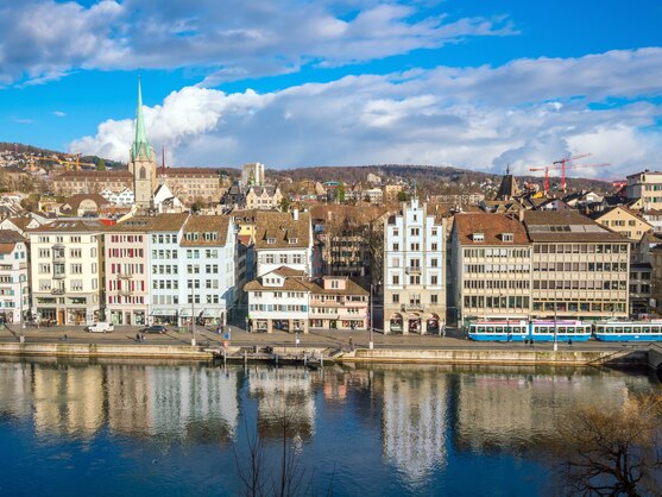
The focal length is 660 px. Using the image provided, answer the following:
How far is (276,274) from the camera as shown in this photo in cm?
7797

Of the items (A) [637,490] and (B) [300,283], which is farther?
(B) [300,283]

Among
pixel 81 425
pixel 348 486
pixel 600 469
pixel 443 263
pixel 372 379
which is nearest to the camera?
pixel 600 469

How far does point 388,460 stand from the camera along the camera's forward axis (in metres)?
45.0

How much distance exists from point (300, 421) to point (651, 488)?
2581cm

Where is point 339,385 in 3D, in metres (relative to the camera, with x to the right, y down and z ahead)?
(0.78, 12.80, 61.87)

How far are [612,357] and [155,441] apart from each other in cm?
4607

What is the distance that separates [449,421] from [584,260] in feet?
107

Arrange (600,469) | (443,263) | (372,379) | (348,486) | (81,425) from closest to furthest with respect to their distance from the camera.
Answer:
(600,469), (348,486), (81,425), (372,379), (443,263)

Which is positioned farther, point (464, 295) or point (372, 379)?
point (464, 295)

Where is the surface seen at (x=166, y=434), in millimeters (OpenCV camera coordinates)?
(-12354, 14017, 50086)

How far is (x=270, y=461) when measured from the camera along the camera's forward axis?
147 feet

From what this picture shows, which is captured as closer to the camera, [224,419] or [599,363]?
[224,419]

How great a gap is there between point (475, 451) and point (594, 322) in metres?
34.4

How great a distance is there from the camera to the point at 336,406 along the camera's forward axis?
56.0 m

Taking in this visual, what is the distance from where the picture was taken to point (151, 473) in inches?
1700

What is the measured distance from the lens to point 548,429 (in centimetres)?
4989

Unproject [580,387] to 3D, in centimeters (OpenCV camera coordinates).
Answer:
(2283, 1267, 6065)

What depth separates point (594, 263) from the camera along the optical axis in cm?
7549

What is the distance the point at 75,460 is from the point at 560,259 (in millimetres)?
54853

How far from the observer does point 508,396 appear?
5858cm

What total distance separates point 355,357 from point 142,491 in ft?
104

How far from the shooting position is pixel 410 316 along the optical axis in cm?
7671
